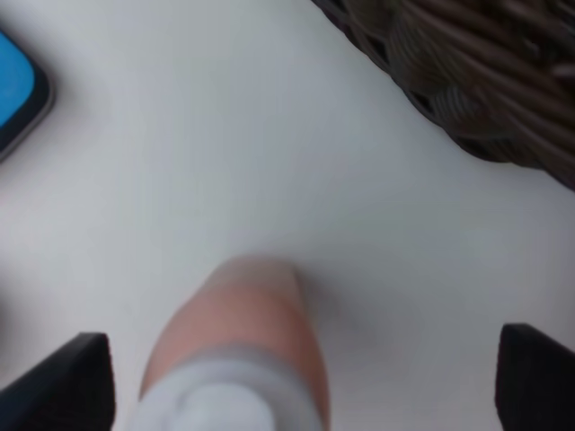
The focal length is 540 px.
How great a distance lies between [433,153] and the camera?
7.40 inches

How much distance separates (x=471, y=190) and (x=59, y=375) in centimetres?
14.4

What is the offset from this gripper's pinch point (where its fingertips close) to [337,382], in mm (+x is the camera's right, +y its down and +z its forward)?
(12, 25, 66)

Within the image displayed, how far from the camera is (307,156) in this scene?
0.183m

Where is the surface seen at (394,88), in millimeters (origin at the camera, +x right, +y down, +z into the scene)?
(36, -45, 186)

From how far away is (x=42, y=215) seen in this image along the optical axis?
17.5 centimetres

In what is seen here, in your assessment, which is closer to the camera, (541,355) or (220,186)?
(541,355)

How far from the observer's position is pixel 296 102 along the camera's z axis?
0.183m

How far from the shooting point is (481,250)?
0.624 ft

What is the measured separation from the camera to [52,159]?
0.175 m

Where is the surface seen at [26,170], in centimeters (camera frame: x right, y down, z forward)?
(-8.3, -1.6, 17.4)

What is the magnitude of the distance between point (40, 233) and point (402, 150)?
0.122m

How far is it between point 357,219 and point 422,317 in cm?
4.1

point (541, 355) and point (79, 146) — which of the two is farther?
point (79, 146)

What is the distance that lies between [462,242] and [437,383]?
50mm

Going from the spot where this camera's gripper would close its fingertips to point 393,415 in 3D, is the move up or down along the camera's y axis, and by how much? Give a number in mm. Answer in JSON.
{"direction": "down", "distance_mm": 37}

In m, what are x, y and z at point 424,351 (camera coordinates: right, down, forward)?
(0.047, 0.046, 0.189)

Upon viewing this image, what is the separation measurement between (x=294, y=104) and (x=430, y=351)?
0.097 metres

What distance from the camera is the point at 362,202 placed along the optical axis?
185 millimetres

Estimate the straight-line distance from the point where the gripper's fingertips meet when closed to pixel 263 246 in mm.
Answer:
68

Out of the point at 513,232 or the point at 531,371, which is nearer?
the point at 531,371

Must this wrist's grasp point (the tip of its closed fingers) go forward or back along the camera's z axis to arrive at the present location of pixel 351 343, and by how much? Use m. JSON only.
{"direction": "forward", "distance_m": 0.066}

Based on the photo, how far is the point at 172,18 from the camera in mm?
178

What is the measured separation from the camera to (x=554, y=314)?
0.636 ft
